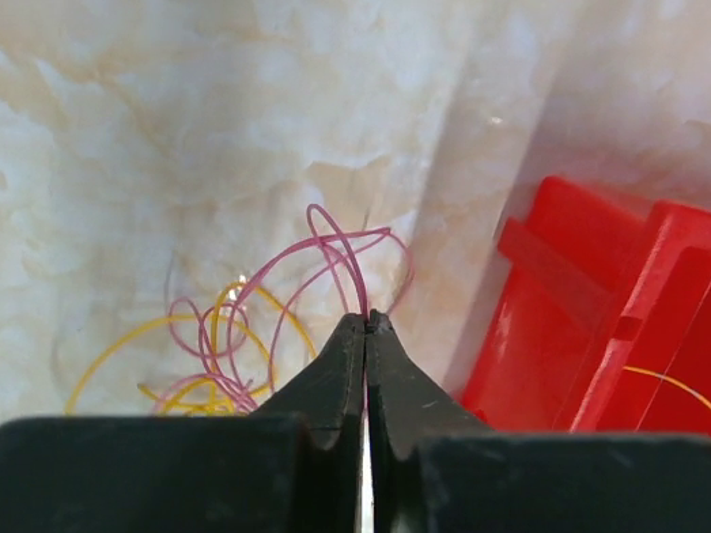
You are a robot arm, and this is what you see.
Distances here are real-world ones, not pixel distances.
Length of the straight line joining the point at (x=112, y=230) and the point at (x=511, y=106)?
151 millimeters
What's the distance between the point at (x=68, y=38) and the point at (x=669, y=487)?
191 millimeters
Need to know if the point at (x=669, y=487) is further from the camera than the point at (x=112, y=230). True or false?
false
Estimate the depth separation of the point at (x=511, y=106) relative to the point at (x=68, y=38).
29 millimeters
